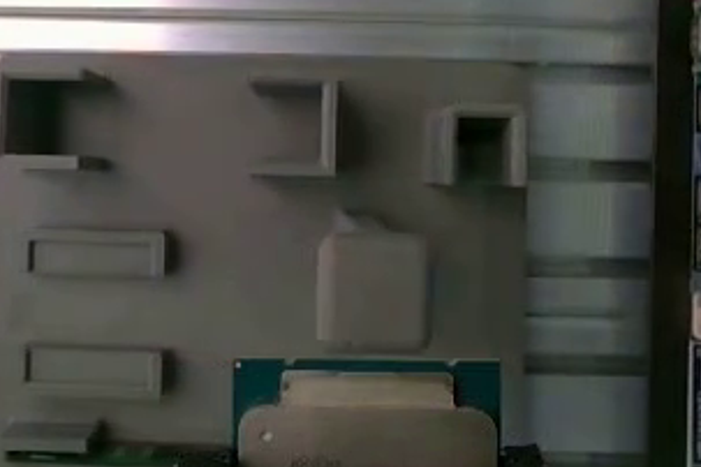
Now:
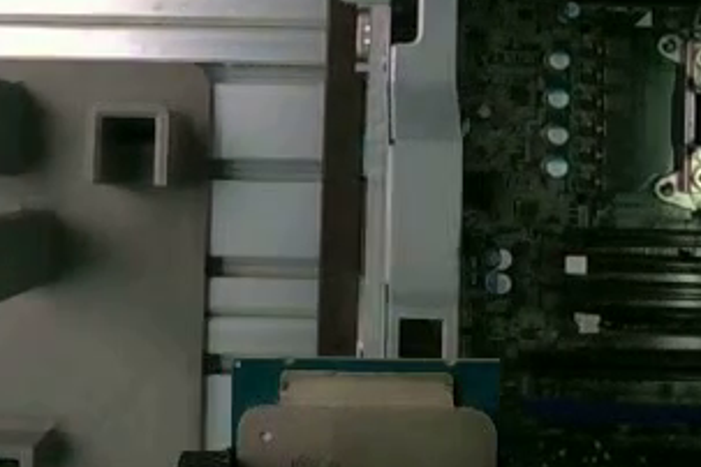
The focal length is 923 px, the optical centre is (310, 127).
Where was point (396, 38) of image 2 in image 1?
out of view
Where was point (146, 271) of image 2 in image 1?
[469, 272]
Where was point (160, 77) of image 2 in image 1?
[486, 77]
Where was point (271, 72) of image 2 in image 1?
[590, 72]
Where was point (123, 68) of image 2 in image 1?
[441, 67]
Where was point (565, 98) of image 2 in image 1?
out of view
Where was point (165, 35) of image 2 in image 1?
[480, 35]
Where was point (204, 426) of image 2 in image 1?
[526, 426]
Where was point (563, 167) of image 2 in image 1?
out of view
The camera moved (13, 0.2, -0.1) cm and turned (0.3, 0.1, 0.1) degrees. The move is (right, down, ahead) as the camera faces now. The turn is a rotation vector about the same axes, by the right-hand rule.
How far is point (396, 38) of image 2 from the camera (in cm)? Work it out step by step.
In image 1: out of view, so can't triangulate
Depth: about 22.6 cm
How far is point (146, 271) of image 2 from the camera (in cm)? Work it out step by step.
In image 1: (469, 272)
Lens distortion: small
Without the rotation = (469, 272) rotated by (-0.3, -0.1, -0.1) degrees = (468, 277)
Parallax in x = 468 - 146 = 322 px
Pixels from centre = 468 - 310 = 158 px
Depth = (focal length * move right - pixels from centre * move ahead) / parallax = (923 * 13 - 158 * (-0.1)) / 322 = (11999 - (-15.8)) / 322 = 12014.8 / 322 = 37.3 cm
